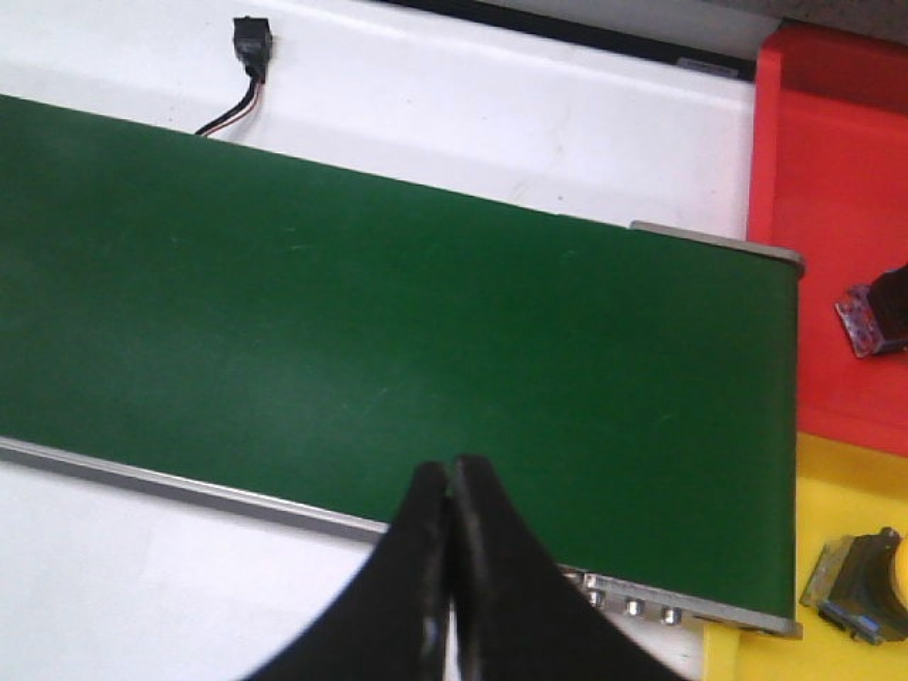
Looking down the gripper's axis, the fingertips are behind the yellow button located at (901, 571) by 110 mm.
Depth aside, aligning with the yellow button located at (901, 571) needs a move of 159 mm to the right and 101 mm down.
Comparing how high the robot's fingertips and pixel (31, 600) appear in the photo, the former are higher.
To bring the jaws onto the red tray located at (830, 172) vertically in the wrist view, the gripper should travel 9 mm up.
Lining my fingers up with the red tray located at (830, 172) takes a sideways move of 218 mm to the right.
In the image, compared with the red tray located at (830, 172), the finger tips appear lower.
